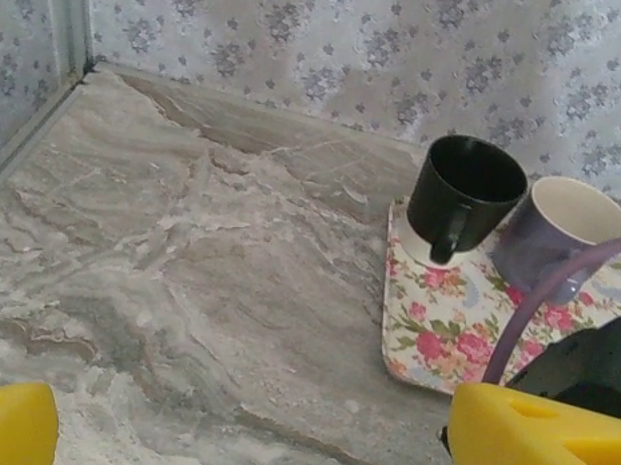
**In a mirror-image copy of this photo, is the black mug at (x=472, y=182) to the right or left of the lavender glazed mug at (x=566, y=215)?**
Right.

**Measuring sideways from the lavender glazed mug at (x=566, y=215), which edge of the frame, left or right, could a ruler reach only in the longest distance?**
Left.

